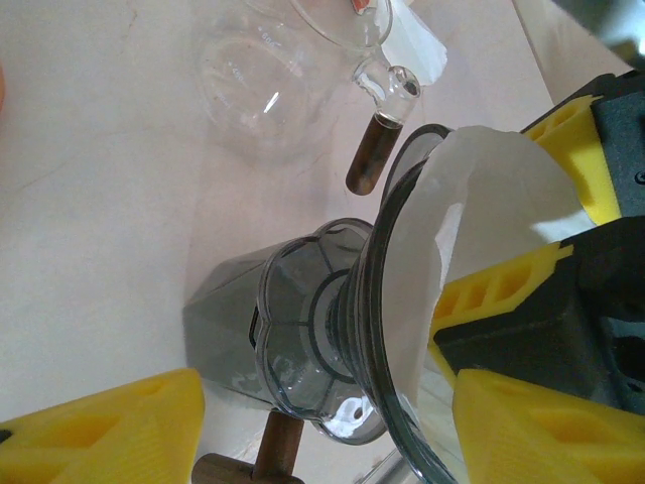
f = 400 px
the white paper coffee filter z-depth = 0.117 meters
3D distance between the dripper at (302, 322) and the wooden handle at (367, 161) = 0.137 meters
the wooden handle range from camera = 0.263 meters
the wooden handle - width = 0.021 meters
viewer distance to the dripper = 0.162 meters
